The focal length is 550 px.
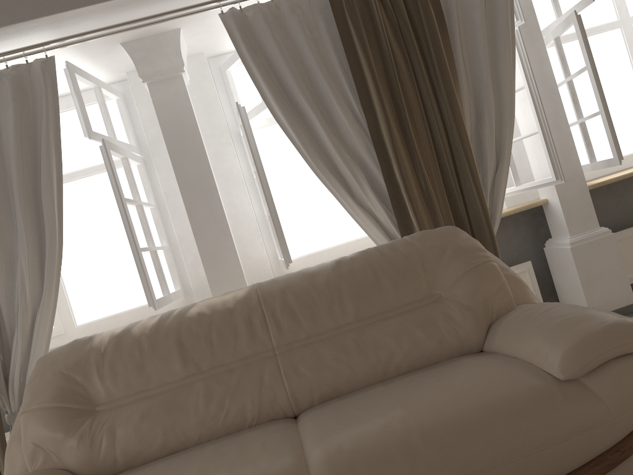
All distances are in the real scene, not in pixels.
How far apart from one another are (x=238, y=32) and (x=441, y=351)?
1.82 meters

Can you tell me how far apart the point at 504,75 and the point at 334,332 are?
69.5 inches

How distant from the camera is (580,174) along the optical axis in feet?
10.8

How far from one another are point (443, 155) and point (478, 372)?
141 cm

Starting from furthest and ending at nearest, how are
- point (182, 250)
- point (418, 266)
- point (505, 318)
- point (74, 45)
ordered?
1. point (182, 250)
2. point (74, 45)
3. point (418, 266)
4. point (505, 318)

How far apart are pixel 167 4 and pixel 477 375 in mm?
2231

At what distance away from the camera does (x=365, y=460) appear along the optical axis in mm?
1386

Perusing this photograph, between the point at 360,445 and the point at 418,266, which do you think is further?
the point at 418,266

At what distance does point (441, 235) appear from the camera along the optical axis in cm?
217

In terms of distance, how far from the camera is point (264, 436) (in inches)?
65.6

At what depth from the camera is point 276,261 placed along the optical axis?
3.56m

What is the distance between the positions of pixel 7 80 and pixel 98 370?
1541mm

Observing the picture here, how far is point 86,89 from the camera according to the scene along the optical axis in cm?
345

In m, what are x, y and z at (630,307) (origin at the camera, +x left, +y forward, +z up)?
(-1.87, 3.26, -0.41)

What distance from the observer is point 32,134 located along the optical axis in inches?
104

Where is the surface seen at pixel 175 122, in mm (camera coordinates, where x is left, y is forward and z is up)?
(783, 3037, 639)

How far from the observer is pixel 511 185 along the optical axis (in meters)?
3.63

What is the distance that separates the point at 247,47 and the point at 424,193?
1.14 metres

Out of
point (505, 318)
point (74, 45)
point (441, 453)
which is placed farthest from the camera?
point (74, 45)

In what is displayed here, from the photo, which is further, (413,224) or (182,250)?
(182,250)

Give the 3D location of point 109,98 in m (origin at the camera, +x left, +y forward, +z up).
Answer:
(1.31, 3.46, 0.88)

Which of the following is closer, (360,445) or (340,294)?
(360,445)

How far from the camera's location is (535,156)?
11.1ft
